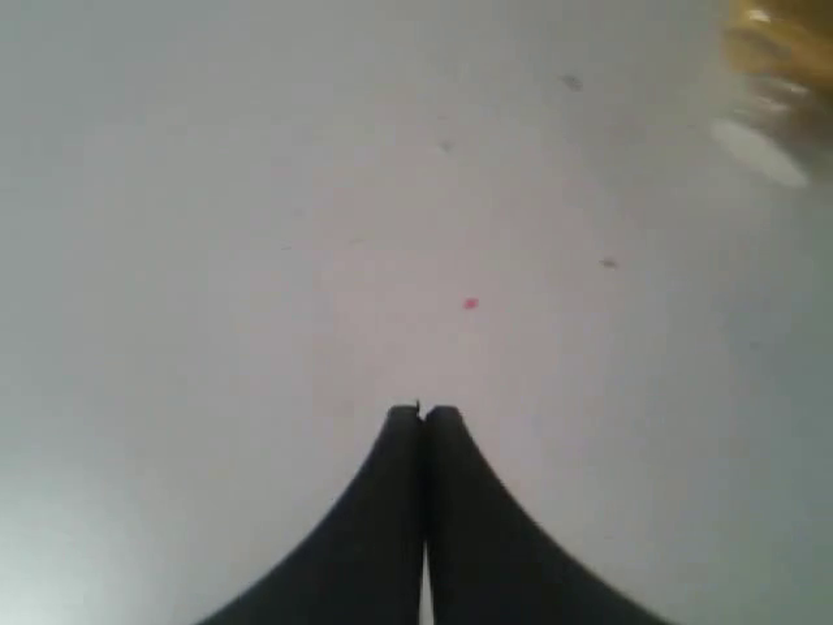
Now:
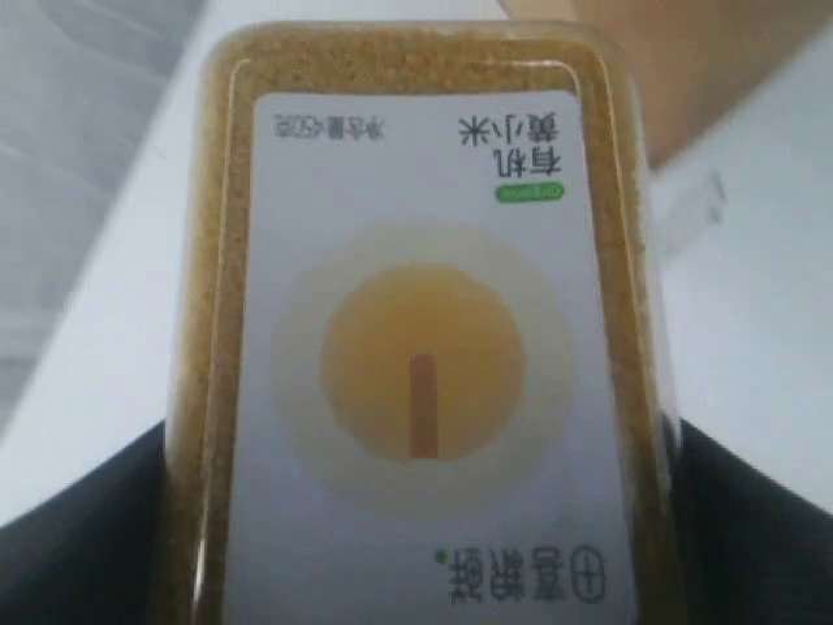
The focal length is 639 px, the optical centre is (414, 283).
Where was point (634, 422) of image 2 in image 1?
moved
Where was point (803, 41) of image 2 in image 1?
out of view
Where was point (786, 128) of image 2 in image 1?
out of view
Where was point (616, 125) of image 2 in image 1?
out of view
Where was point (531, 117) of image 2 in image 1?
out of view
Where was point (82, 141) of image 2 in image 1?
out of view
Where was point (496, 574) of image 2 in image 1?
out of view
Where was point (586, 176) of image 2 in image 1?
out of view
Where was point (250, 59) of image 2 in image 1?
out of view
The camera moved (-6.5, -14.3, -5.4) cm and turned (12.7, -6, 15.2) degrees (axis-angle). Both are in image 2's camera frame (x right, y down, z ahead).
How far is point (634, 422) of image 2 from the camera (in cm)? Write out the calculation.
In image 1: it moved, so can't triangulate
Depth by eye: about 8.8 cm
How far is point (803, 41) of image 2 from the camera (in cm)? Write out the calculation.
In image 1: out of view, so can't triangulate
Depth by eye: about 31.4 cm
